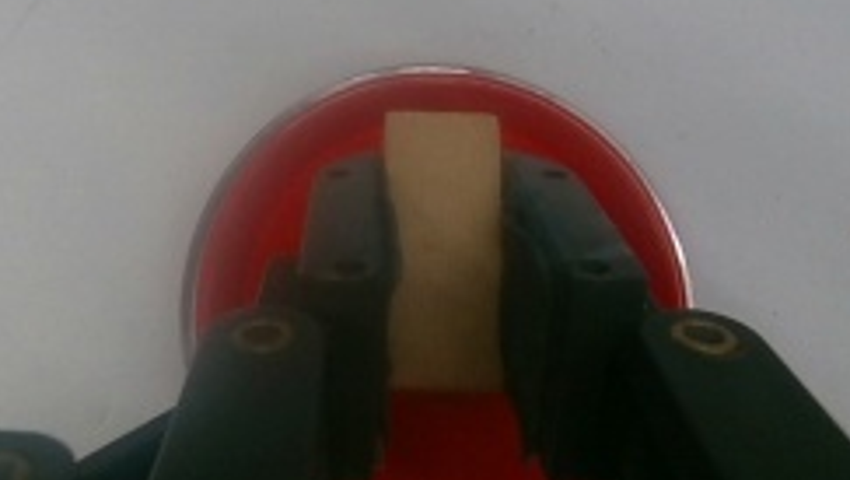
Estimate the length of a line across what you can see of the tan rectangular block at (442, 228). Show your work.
Physical span ≈ 3.4 cm
Edges: (442, 113), (442, 390)
Apparent span = 390 - 113 = 277 px
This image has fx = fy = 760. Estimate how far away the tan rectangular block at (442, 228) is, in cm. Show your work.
Distance from the camera = focal length · physical span / apparent span = 760 · 3.4 / 277 = 9.3 cm
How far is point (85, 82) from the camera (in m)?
0.137
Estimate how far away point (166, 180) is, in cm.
13.3
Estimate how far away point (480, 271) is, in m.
0.094
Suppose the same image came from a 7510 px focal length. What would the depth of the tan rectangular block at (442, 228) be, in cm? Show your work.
Distance from the camera = focal length · physical span / apparent span = 7510 · 3.4 / 277 = 92.2 cm
